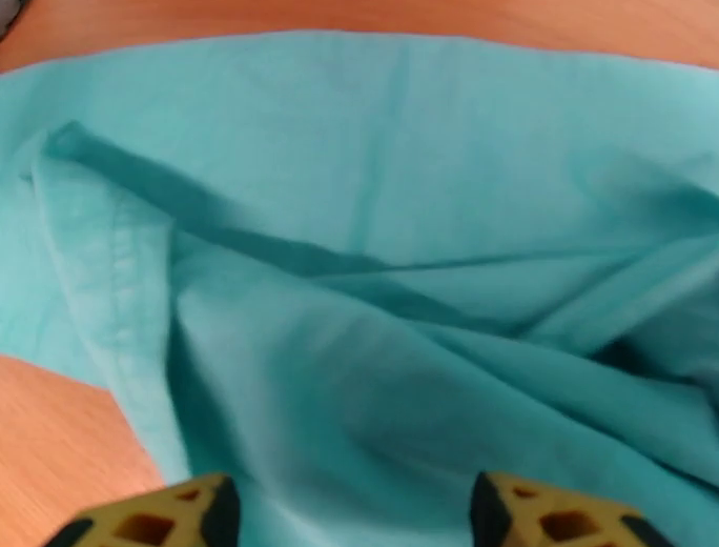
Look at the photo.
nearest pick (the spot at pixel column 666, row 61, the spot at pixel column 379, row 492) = The spot at pixel column 379, row 492.
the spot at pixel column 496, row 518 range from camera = 7.5 cm.
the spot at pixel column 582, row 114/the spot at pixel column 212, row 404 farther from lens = The spot at pixel column 582, row 114.
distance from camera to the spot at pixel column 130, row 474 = 15.5 cm.
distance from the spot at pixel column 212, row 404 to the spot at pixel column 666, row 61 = 25.5 cm.
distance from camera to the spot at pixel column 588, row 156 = 15.5 cm.
